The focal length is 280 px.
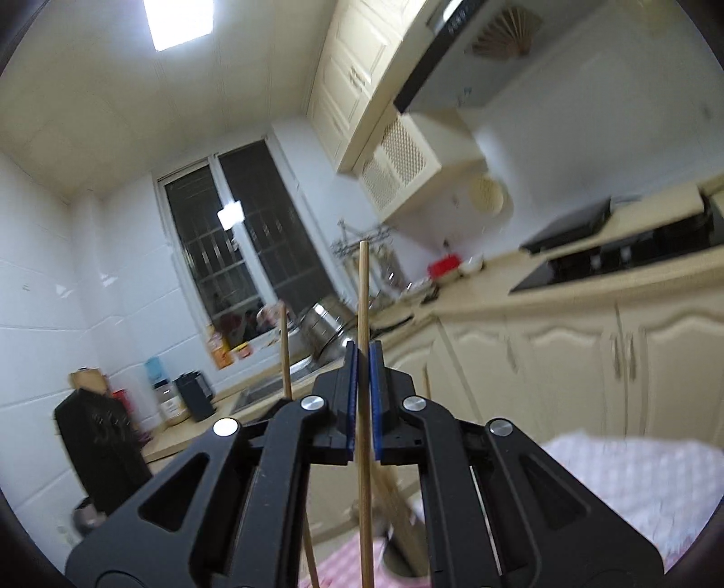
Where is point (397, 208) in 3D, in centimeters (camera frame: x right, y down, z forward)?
(18.9, -40.4, 157.3)

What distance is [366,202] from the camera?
5.978ft

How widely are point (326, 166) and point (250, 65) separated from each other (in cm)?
87.3

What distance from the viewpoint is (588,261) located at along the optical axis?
60.6 cm

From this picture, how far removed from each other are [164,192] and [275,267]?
3.292 feet

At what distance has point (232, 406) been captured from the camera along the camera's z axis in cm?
107.0

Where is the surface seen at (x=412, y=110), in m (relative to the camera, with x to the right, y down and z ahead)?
(0.174, -0.620, 0.887)

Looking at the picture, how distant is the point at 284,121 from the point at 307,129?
18.5cm

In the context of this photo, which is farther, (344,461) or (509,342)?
(509,342)

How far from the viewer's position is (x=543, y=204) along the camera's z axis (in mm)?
1044

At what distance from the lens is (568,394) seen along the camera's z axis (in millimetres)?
638

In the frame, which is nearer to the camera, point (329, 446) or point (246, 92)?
point (329, 446)

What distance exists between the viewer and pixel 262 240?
1.664m

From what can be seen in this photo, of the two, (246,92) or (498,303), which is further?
(246,92)

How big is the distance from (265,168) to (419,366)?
5.148ft

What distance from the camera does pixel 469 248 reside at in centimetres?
163.4

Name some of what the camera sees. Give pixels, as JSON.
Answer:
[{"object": "pink checked tablecloth", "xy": [340, 561]}, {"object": "white cloth", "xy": [634, 480]}]

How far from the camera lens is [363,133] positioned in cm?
138.9
